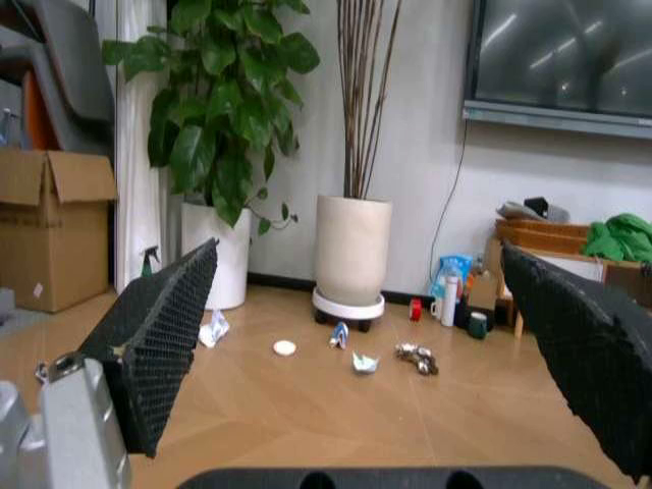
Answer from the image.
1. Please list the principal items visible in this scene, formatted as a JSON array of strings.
["leafy green plant", "white planter", "beige planter with tall dry stems", "wall-mounted screen", "cardboard box", "stacked chairs", "crumpled scraps on the floor", "white round disc", "red roll-shaped object", "dark green mug", "white bottle", "green cloth", "black gripper fingers"]
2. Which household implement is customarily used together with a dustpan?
A hand brush or broom
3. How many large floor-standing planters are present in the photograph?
Two planters
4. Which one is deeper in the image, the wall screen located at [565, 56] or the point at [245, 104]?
wall screen located at [565, 56]
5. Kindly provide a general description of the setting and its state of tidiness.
The photograph shows an indoor room with a wood-toned floor and a pale wall, furnished with potted plants and a mounted display. Several small pieces of litter are scattered across the floor, and assorted belongings are gathered on the right. The black fingers of a gripper frame the view on both sides.
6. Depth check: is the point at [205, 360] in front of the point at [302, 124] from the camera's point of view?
Yes
